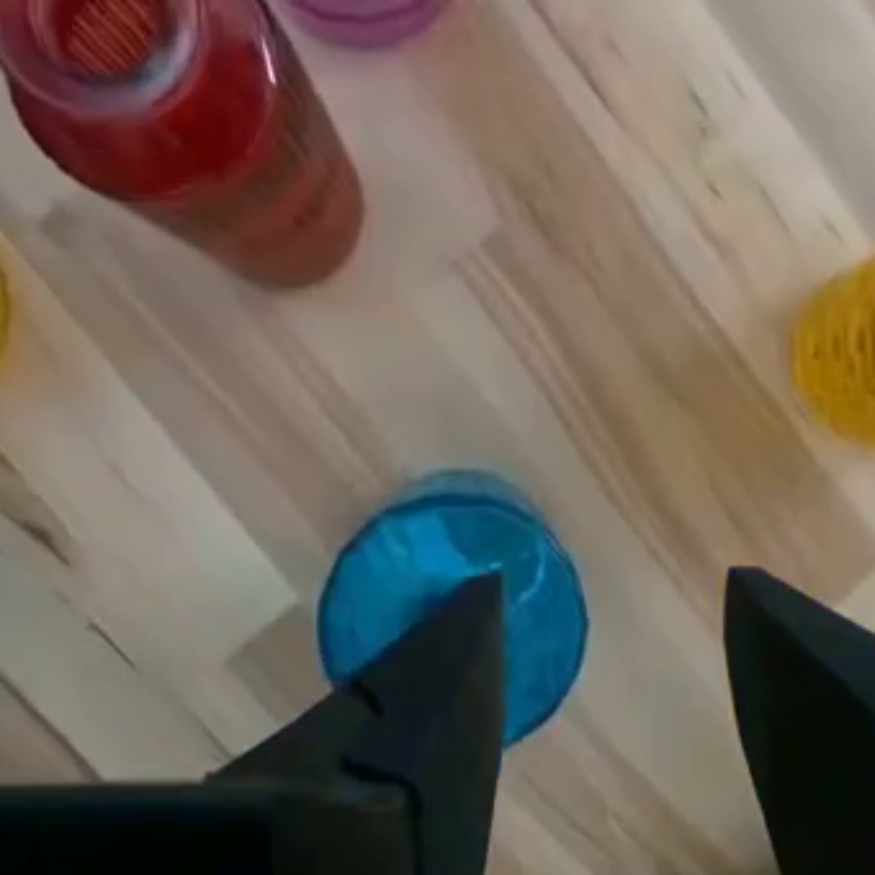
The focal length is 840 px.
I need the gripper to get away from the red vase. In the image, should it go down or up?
Down.
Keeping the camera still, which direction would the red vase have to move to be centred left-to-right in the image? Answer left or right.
Right.
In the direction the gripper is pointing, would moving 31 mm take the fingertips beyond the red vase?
No.
